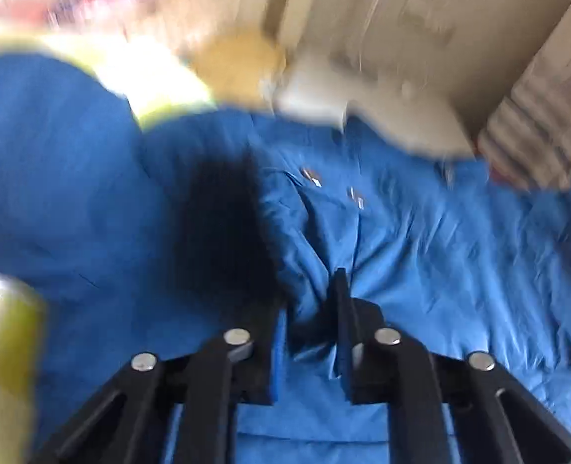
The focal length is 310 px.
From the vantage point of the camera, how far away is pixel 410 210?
183 mm

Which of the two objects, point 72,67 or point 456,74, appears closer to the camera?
point 72,67

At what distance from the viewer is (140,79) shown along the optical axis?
0.226 metres

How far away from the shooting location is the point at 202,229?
0.545ft

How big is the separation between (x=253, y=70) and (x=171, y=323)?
0.675 metres

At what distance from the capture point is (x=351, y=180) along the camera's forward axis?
0.590 feet

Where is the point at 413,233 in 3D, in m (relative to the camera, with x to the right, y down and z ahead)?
(0.077, 0.002, 0.174)

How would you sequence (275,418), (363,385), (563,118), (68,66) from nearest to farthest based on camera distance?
(363,385)
(275,418)
(68,66)
(563,118)

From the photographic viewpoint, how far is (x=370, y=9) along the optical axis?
0.702 meters

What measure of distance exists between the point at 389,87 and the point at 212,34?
1.715ft

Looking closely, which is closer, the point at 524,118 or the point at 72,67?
the point at 72,67

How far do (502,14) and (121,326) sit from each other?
3.780 ft

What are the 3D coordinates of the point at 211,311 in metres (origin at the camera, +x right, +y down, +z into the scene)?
(-0.036, 0.039, 0.144)

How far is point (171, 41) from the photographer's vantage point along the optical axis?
0.543 m

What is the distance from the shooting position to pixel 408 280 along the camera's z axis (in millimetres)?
156

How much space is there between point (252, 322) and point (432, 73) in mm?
1049

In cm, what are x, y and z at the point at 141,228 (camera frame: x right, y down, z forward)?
(-7.9, 0.0, 15.6)

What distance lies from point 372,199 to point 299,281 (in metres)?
0.095

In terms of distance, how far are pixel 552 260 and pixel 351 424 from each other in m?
0.209

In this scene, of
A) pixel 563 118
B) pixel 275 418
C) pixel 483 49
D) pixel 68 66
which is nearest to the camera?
pixel 275 418

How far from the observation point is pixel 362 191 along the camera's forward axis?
0.178 meters

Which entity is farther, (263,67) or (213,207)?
(263,67)

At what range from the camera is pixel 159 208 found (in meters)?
0.165
